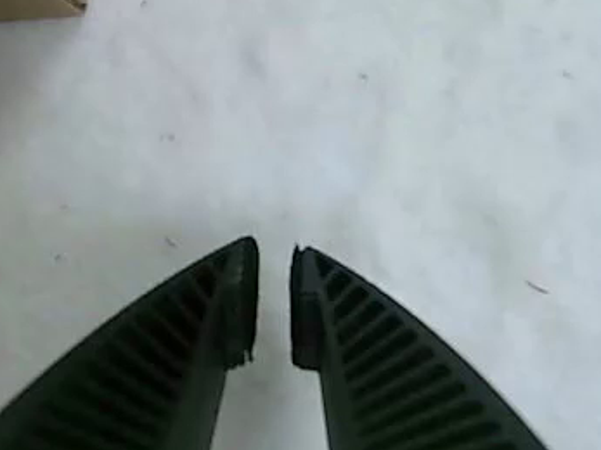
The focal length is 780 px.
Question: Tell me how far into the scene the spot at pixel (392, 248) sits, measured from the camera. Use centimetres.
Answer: It's 16.0 cm away.

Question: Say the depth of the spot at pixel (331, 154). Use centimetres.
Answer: Roughly 16.2 cm from the viewpoint.

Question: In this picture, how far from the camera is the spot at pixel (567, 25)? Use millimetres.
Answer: It's 162 mm away.

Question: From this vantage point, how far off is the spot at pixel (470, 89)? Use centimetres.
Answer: That's 16.2 cm.

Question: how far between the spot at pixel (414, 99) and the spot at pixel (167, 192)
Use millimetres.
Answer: Roughly 55 mm.

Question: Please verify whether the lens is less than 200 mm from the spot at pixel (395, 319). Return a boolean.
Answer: true

